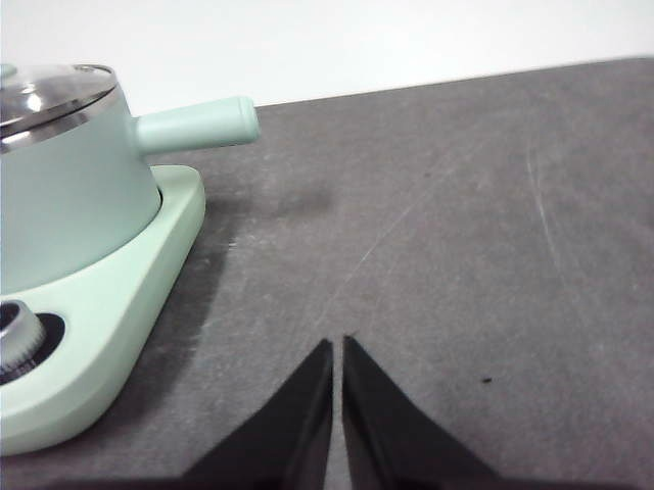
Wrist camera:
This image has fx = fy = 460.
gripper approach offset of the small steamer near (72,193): 157 millimetres
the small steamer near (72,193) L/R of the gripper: Left
